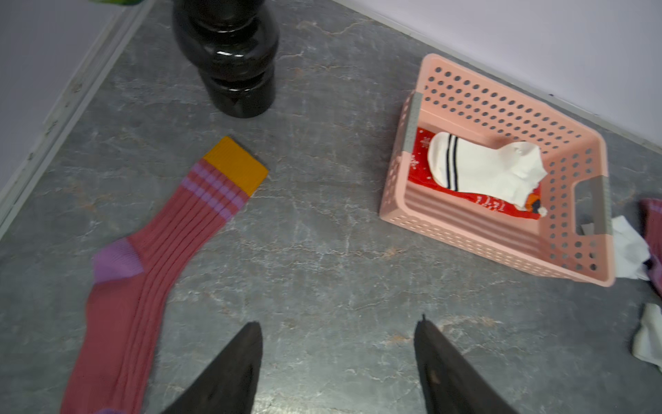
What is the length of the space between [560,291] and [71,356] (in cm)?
62.9

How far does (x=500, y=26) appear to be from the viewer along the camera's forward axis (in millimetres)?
414

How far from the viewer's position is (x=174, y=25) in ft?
0.742

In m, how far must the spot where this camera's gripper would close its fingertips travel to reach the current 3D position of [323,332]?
0.206

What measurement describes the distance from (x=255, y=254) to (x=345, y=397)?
0.615 feet

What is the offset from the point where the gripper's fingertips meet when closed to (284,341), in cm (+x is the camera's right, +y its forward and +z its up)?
(-5.7, 17.3, -9.8)

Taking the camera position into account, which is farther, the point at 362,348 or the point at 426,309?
the point at 426,309

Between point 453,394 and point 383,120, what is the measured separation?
0.349 metres

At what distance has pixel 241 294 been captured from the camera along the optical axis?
27.0cm

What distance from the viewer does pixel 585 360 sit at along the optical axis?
0.344 m

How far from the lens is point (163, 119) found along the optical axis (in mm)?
297

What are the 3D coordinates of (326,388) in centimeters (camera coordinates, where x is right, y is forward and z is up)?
(-0.8, 26.6, -19.8)

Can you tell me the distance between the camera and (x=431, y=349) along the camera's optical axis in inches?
3.19

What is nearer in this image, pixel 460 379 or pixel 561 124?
pixel 460 379

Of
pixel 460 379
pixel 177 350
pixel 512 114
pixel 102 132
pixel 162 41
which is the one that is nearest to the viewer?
pixel 460 379

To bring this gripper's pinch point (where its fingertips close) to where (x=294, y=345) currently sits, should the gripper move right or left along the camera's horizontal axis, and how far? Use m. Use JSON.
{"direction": "left", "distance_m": 0.045}

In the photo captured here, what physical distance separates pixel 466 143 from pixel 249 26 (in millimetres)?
319

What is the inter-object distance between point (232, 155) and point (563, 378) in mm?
541

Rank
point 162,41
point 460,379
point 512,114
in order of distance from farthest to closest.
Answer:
point 512,114 > point 162,41 > point 460,379

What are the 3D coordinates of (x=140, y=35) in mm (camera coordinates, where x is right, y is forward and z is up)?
(-264, 316, 216)

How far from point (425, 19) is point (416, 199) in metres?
0.338

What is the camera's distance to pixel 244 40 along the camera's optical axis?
23.3 cm

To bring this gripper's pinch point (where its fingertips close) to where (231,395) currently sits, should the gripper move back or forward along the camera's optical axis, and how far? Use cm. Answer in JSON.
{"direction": "back", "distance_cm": 2.5}

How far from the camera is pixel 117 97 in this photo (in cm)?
29.2

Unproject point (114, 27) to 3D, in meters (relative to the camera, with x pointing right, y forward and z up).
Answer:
(-0.296, 0.312, 0.223)

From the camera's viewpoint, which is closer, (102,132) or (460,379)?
(460,379)

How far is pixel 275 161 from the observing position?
1.034 ft
